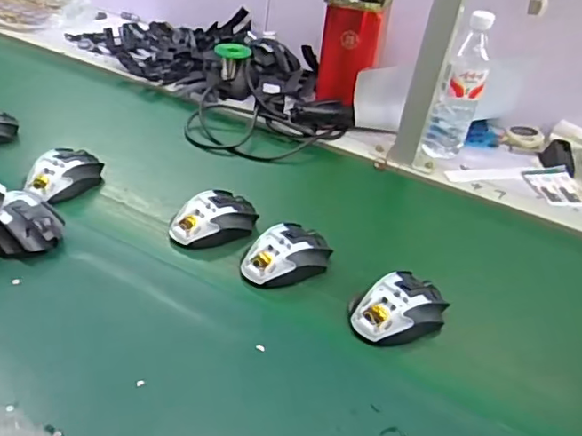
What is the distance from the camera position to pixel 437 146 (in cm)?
93.8

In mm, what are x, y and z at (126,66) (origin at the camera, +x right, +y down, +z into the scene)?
(-313, -288, 1060)

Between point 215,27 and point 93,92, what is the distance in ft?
1.167

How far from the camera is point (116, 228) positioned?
68.1cm

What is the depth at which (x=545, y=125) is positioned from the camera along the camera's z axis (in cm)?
106.5

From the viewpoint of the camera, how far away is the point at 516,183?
0.908 metres

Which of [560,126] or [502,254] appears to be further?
[560,126]

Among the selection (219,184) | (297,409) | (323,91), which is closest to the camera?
(297,409)

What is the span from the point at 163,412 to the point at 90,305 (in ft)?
0.500

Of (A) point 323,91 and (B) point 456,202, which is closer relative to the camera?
(B) point 456,202

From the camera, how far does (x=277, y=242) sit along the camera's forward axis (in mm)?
653

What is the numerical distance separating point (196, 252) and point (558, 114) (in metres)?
0.747

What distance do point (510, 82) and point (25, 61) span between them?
0.908 m

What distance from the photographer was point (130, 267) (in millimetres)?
622

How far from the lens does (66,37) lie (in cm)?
116.1

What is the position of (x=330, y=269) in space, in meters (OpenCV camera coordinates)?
(0.048, 0.063, 0.700)

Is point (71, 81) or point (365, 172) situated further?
point (71, 81)

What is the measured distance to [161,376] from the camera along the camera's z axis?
0.505m

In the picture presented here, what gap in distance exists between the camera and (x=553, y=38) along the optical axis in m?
0.994

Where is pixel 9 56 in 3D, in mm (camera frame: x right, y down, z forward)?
(-552, -317, 1075)

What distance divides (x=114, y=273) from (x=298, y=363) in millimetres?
225

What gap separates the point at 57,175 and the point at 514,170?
2.301ft

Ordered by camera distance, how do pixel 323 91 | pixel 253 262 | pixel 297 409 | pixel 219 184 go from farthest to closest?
pixel 323 91 > pixel 219 184 > pixel 253 262 > pixel 297 409
